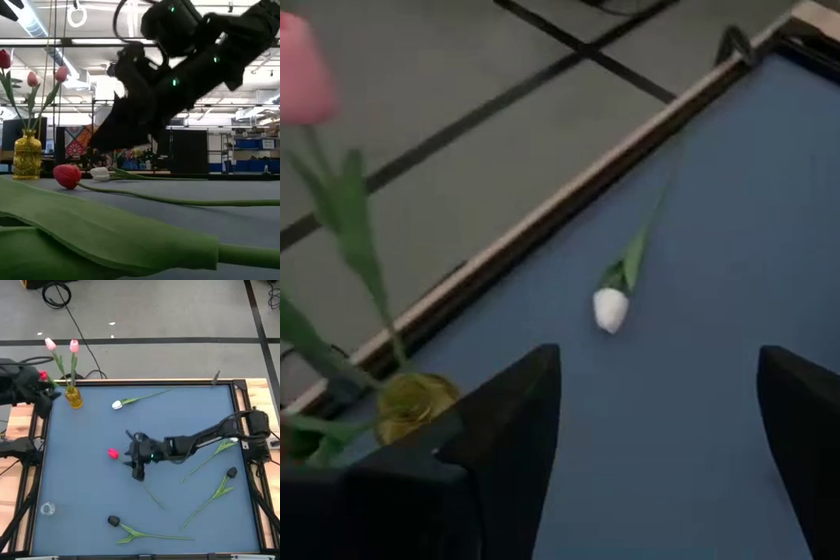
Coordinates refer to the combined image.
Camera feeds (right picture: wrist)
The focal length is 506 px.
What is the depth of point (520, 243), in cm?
53.8
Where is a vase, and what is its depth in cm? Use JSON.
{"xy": [414, 408], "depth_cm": 32.8}
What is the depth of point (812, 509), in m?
0.083
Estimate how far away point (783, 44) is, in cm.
78.1
